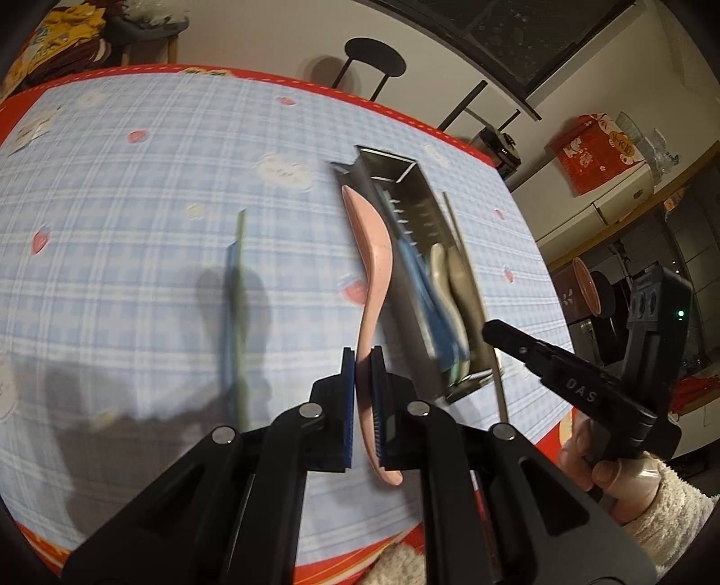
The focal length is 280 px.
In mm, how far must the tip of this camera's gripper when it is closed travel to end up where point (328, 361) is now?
95

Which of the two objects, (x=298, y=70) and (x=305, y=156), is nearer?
(x=305, y=156)

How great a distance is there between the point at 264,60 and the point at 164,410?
1.263m

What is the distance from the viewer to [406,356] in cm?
25.5

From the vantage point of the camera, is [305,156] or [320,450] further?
[305,156]

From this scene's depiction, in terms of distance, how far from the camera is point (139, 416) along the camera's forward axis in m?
0.130

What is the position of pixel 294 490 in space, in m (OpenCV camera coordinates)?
(-0.015, 0.046, 0.049)

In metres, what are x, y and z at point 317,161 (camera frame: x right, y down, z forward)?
(-0.053, -0.156, 0.312)

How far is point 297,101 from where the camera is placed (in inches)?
13.99

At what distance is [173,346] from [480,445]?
0.195 m

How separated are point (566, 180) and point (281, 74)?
1777mm

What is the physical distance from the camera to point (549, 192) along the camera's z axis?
1.485 metres

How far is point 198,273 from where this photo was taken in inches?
7.66

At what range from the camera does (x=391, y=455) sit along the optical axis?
66 mm

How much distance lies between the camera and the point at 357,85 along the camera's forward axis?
1036mm

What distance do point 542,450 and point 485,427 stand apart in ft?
0.525

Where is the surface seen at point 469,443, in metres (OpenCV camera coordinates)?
(0.033, 0.046, 0.069)

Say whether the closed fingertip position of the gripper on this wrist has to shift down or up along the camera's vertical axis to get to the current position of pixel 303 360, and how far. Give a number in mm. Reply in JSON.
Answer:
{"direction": "down", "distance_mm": 21}

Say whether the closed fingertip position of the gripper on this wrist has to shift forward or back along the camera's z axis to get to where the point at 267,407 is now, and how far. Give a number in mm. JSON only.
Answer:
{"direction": "forward", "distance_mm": 50}

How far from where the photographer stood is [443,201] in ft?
1.344

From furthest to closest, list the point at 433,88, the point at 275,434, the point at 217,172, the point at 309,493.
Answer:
the point at 433,88 → the point at 217,172 → the point at 309,493 → the point at 275,434

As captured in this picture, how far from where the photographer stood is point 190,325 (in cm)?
17.6

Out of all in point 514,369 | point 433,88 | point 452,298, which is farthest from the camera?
point 433,88

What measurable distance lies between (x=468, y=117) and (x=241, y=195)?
1.556 meters

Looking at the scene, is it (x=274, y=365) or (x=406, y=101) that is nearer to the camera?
(x=274, y=365)

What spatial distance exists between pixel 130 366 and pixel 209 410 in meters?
0.067

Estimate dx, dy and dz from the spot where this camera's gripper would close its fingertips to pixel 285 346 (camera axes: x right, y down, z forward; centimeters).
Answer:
(-5.8, 0.9, 7.6)
